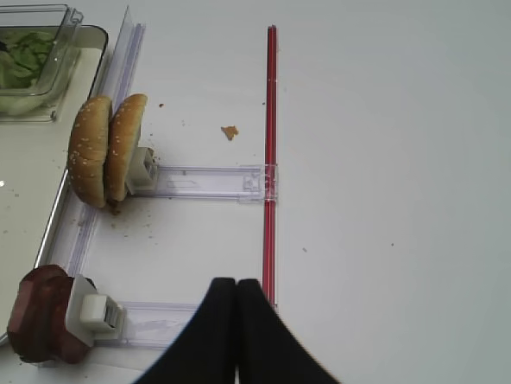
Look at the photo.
the tray @ (11, 162) side relative to gripper (left/right): left
the tray @ (11, 162) camera distance: 41.1 cm
